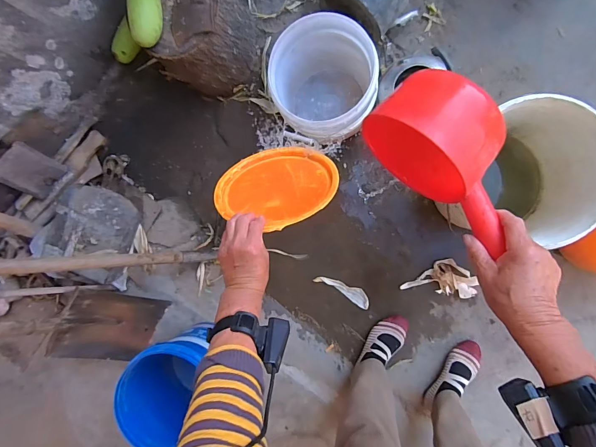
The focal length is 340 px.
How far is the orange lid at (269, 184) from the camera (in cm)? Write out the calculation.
Endpoints: (218, 214), (335, 165)
Physical span ≈ 24.7 cm
Span in the image = √((335 - 218)² + (214 - 165)²) = 127 px
Distance = focal length × physical span / span in the image = 340 × 24.7 / 127 = 66.1 cm
